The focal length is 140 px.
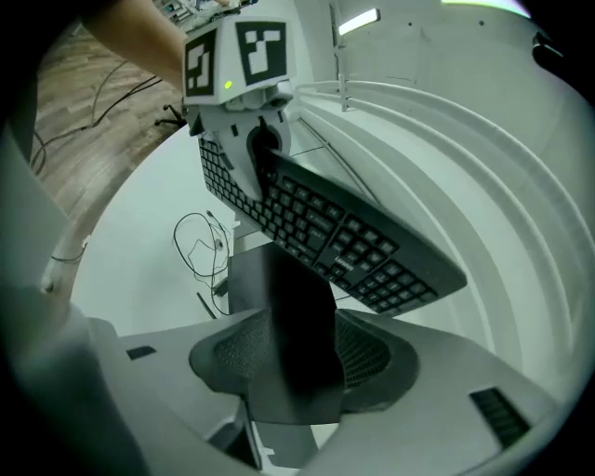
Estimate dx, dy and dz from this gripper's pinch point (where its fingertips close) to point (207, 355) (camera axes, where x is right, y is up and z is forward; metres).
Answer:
(-0.035, 0.000, -0.060)

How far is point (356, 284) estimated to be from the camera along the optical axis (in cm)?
18.5

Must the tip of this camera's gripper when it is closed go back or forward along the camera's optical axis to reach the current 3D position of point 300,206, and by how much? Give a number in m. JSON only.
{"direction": "forward", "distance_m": 0.053}

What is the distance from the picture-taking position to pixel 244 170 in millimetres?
144

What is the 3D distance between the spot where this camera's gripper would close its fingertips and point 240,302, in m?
0.436

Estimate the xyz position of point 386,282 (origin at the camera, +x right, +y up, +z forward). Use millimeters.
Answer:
(106, -50, 152)

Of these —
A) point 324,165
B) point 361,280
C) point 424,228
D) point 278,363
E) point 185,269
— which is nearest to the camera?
point 361,280

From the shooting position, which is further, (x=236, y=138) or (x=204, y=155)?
(x=204, y=155)

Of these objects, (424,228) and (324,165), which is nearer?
(424,228)

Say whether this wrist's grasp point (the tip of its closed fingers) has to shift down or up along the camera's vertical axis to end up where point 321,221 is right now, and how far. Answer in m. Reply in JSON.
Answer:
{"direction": "up", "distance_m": 0.075}

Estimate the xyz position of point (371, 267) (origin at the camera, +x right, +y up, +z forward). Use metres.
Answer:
(0.084, -0.031, 0.153)

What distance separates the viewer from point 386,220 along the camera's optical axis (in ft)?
0.381

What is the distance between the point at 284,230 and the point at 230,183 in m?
0.122

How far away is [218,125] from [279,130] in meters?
0.082

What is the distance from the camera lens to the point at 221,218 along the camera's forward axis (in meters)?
0.767

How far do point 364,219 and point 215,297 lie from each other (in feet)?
2.138

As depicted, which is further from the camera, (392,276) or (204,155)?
(204,155)

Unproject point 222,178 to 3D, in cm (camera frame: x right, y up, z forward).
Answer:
(-13.2, 10.9, 21.1)

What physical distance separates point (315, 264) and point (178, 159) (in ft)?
2.652

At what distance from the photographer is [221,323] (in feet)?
0.238

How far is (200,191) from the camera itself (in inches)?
24.90

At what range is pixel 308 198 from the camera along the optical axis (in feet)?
0.487

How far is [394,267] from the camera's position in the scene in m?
0.134

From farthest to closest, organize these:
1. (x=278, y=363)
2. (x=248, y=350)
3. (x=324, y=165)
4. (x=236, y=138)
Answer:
(x=324, y=165) → (x=278, y=363) → (x=236, y=138) → (x=248, y=350)

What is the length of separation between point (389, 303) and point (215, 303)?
630 mm

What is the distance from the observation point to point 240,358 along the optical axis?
0.071 m

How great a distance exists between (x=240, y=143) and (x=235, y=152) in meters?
0.011
